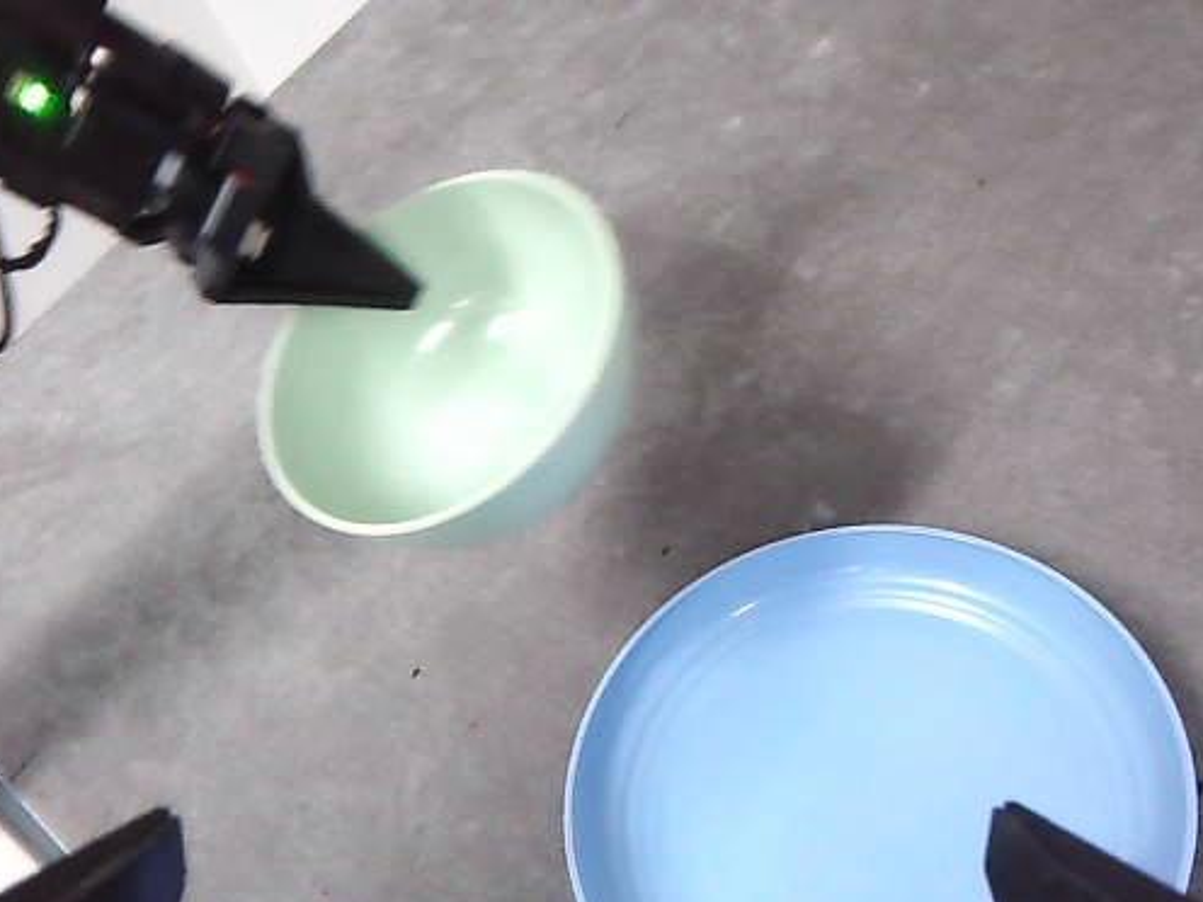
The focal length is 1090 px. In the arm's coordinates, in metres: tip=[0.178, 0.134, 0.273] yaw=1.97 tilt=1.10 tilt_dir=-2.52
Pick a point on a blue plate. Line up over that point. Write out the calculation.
Blue plate: pixel (804, 740)
Where the gripper would land: below the image
Offset right in the image ≈ -0.014 m
Offset up in the image ≈ 0.148 m
Image right, in the arm's axes = (cos(yaw), sin(yaw)) = (cos(1.97), sin(1.97)) = (-0.389, 0.921)
Image up, in the arm's axes = (-sin(yaw), cos(yaw)) = (-0.921, -0.389)
Move = offset right × image right + offset up × image up = -0.014 × (-0.389, 0.921) + 0.148 × (-0.921, -0.389) = (-0.131, -0.070) m
New position = tip + move = (0.178, 0.134) + (-0.131, -0.070) = (0.047, 0.064) m
Distance to move = √((-0.131)² + (-0.070)²) = 0.149 m
Lined up to begin with (within 0.02 m)? 0.149 ≥ 0.02, so no
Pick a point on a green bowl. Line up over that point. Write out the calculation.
Green bowl: pixel (449, 418)
Where the gripper would land: below the image
Offset right in the image ≈ -0.116 m
Offset up in the image ≈ 0.257 m
Image right, in the arm's axes = (cos(yaw), sin(yaw)) = (cos(1.97), sin(1.97)) = (-0.389, 0.921)
Image up, in the arm's axes = (-sin(yaw), cos(yaw)) = (-0.921, -0.389)
Move = offset right × image right + offset up × image up = -0.116 × (-0.389, 0.921) + 0.257 × (-0.921, -0.389) = (-0.192, -0.207) m
New position = tip + move = (0.178, 0.134) + (-0.192, -0.207) = (-0.014, -0.073) m
Distance to move = √((-0.192)² + (-0.207)²) = 0.282 m
Lined up to begin with (within 0.02 m)? 0.282 ≥ 0.02, so no
